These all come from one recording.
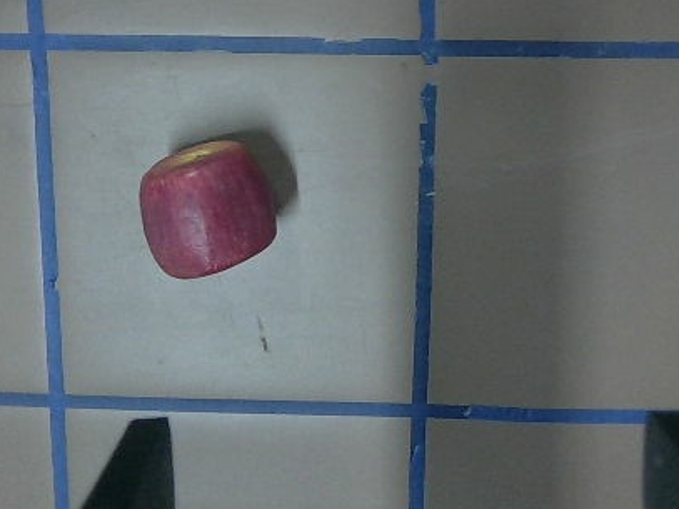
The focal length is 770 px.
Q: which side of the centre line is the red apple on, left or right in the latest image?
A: left
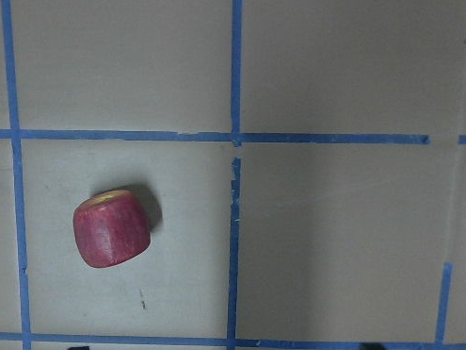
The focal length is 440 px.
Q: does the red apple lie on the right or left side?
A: left
